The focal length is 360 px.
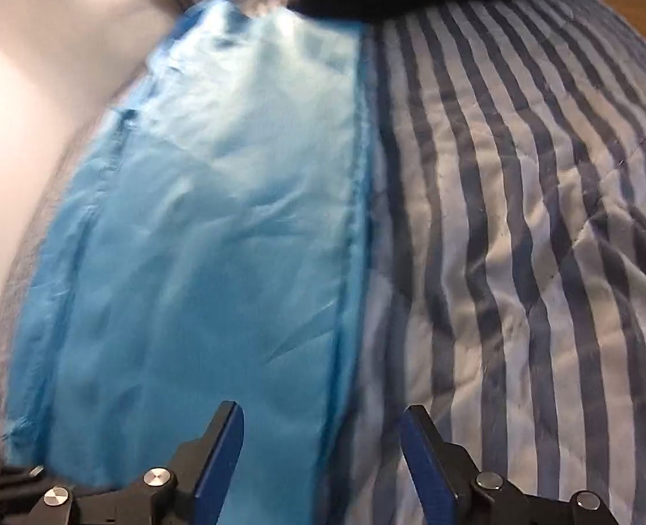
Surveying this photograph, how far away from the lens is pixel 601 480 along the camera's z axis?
0.271 feet

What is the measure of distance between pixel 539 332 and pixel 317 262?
11.1cm

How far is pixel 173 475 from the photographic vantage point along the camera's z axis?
68 mm

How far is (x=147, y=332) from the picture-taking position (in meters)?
0.218

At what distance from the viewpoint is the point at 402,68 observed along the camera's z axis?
0.808 ft

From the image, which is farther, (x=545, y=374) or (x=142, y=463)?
(x=142, y=463)

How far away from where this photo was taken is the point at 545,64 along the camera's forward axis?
19.1 cm

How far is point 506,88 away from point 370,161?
0.109 metres

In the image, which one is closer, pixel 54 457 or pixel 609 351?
pixel 609 351

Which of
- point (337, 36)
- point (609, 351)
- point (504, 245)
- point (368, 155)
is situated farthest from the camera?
point (337, 36)

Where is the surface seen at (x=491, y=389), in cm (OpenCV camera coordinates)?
(6.6, 4.7, 12.1)

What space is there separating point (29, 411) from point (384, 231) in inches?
14.47

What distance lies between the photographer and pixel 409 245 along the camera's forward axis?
0.170 m

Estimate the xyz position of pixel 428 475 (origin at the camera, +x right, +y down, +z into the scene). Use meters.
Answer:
(0.028, 0.054, 0.078)

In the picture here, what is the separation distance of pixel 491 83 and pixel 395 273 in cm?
15.7

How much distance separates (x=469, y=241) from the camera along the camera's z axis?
0.154 m

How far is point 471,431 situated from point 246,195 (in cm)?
18.9

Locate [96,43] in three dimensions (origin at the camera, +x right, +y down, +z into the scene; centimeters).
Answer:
(-60.4, -63.6, 71.2)

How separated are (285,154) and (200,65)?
29.2 centimetres

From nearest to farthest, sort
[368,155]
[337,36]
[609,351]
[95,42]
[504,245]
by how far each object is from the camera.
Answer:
[609,351] < [504,245] < [368,155] < [337,36] < [95,42]

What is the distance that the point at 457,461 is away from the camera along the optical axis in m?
0.076

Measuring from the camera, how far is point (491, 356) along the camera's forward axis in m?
0.128

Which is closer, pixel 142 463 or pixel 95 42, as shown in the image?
pixel 142 463
